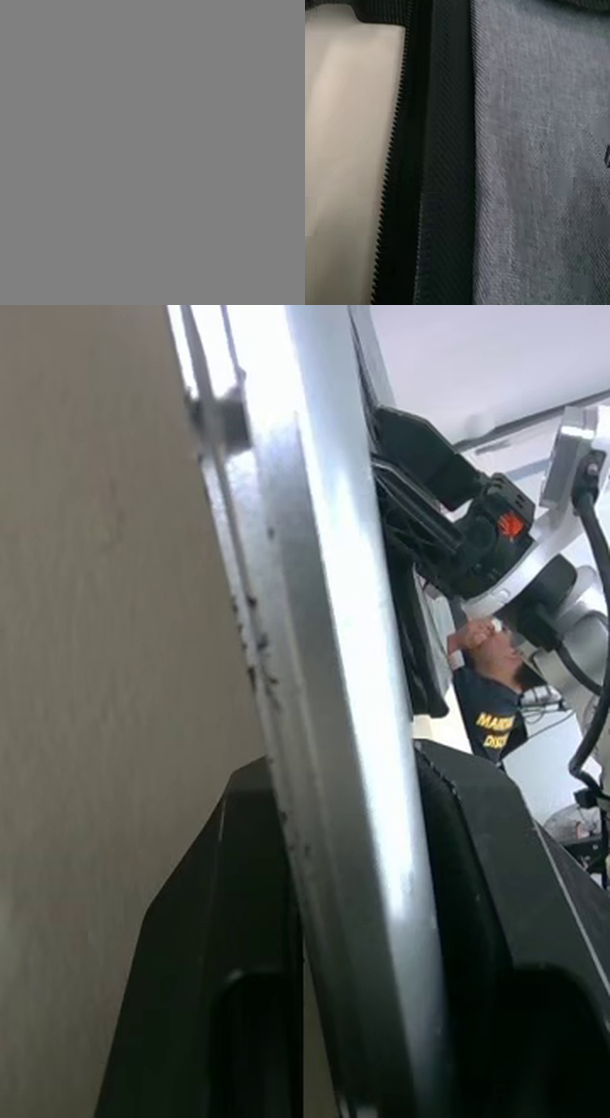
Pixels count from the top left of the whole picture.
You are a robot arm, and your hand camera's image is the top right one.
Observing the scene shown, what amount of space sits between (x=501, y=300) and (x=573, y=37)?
0.075m

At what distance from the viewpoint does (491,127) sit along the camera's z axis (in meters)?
0.119

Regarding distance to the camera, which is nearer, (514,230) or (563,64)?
(514,230)

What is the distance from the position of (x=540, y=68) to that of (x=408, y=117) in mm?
37

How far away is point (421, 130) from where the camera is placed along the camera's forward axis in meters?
0.116

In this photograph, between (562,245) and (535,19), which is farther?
(535,19)

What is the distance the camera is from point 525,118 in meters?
0.123

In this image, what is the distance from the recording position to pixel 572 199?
119 mm

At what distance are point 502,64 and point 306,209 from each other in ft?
0.202

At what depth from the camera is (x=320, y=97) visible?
126mm

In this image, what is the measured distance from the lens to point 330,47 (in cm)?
13.3

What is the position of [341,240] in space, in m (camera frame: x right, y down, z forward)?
(-0.028, 0.021, 0.113)

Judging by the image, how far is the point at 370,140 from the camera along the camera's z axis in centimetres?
12.6

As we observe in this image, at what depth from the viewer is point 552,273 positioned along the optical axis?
0.354 ft

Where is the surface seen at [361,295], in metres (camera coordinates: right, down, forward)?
(-0.022, 0.033, 0.110)

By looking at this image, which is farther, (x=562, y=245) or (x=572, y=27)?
(x=572, y=27)

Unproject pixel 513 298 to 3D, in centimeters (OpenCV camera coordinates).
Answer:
(1.1, 3.0, 10.2)

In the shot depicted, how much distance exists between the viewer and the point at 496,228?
10.8cm

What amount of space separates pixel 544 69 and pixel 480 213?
0.044 metres

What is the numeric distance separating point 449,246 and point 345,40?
70mm

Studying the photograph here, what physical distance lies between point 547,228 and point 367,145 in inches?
1.94
